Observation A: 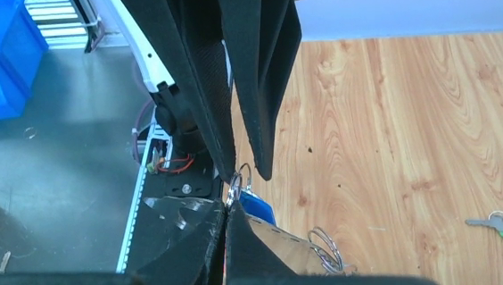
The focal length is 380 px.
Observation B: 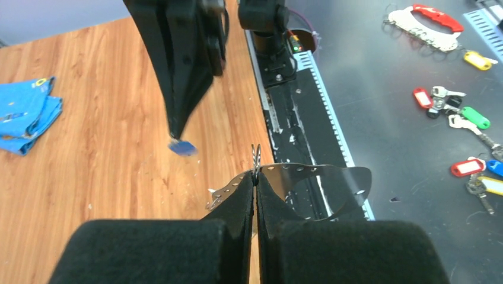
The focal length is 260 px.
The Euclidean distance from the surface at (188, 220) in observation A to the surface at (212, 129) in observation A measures 0.402 m.
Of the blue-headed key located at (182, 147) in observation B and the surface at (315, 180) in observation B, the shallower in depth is the blue-headed key located at (182, 147) in observation B.
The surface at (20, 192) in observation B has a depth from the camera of 0.505 m.
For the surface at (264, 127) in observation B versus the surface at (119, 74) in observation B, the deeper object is the surface at (119, 74) in observation B.
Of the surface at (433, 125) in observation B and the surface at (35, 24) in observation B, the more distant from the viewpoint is the surface at (35, 24) in observation B.
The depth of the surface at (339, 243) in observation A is 0.501 m.
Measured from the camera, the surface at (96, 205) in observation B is 0.473 m away.
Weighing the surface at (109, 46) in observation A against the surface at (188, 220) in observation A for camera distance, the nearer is the surface at (188, 220) in observation A.
